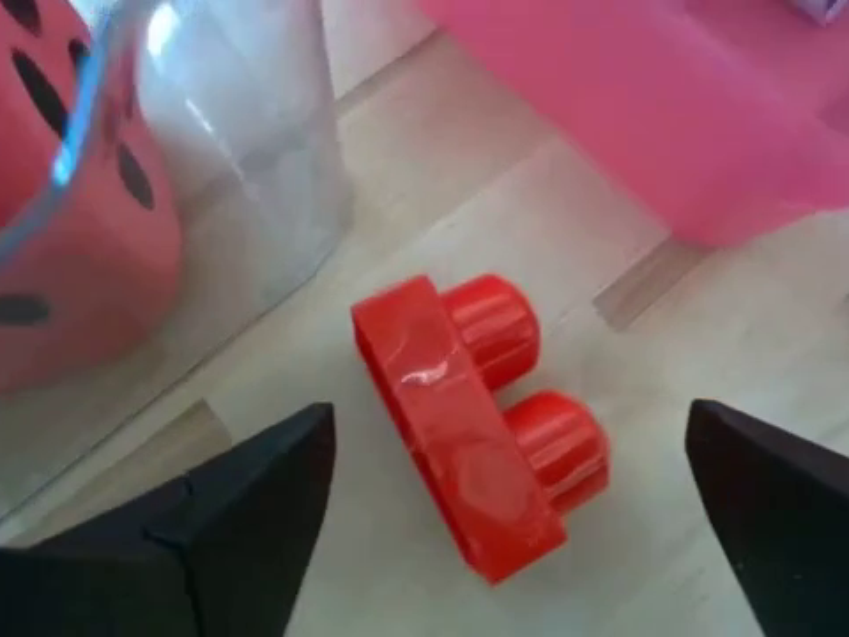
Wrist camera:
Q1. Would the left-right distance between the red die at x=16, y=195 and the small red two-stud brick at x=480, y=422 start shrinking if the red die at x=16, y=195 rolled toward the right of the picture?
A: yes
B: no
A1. A

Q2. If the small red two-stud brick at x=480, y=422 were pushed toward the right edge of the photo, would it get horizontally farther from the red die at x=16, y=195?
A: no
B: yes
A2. B

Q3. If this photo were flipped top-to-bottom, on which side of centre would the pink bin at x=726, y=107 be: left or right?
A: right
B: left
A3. A

